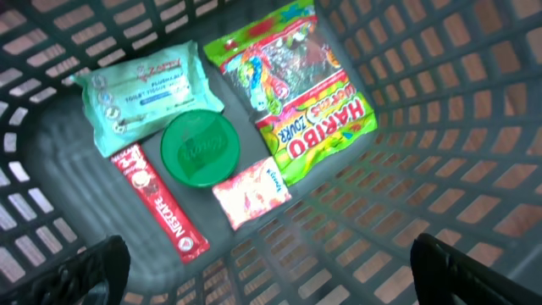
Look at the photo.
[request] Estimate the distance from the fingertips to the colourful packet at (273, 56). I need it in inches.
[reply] That's about 9.7 in.
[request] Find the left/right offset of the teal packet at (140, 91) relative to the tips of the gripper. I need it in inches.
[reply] Looks like 5.0 in left.
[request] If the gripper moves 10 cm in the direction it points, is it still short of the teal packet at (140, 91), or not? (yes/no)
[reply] yes
